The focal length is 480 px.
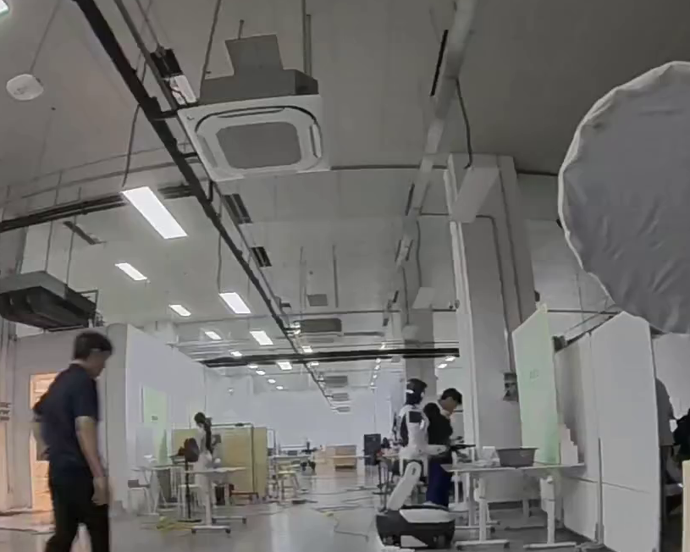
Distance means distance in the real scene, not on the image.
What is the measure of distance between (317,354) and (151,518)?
3748 millimetres

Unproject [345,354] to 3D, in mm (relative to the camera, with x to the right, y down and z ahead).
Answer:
(13, 1271, 7805)

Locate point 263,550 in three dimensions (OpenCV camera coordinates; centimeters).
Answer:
(-78.1, 250.6, 390.0)

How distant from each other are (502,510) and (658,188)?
491.1 centimetres

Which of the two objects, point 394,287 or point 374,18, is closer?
point 374,18

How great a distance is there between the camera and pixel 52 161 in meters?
6.147

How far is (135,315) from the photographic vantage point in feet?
25.752

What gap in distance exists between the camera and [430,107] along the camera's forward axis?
613.6 centimetres

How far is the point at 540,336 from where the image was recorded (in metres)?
4.332

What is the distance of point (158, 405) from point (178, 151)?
4.723 meters

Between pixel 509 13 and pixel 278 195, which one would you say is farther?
pixel 278 195

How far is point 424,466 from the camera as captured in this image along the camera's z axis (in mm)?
3971

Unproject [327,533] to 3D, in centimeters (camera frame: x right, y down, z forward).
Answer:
(-19.6, 269.7, 455.9)

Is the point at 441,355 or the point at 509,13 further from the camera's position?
the point at 441,355

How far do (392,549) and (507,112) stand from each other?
5397 millimetres

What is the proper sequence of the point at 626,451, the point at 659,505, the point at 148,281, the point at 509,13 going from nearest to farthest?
the point at 659,505, the point at 626,451, the point at 509,13, the point at 148,281

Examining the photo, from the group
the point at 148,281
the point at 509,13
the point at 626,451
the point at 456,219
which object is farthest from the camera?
the point at 148,281

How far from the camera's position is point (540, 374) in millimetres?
4225

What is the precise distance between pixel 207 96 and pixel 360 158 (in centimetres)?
401.3

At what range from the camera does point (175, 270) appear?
324.57 inches

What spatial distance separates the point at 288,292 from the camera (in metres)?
8.808

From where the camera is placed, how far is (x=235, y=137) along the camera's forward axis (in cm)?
362.0

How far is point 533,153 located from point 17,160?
7.349 meters
